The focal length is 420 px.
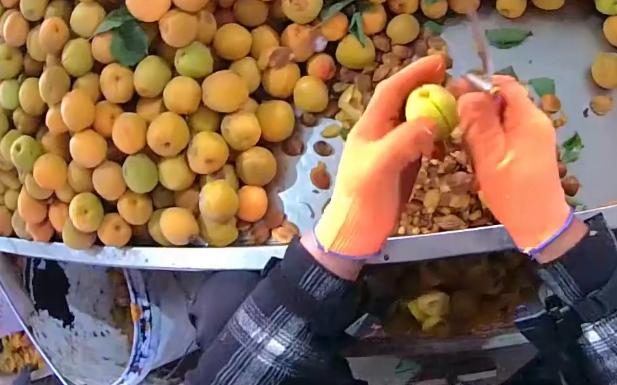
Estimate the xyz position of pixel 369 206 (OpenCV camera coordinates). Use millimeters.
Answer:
(45, 10, 311)

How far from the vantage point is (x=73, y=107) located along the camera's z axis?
415mm

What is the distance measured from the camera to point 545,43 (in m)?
0.450

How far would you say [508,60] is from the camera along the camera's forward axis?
0.457 m

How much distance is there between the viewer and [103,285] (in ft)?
2.908

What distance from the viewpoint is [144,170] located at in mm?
457

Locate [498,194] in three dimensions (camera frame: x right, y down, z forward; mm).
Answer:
(137, 4, 283)

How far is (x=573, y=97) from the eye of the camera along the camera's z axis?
0.429m

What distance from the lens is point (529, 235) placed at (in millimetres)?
289

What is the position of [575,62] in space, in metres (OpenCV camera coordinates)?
(0.337, -0.160, 0.434)

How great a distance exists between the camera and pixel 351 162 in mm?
308

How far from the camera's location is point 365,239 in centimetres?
32.7
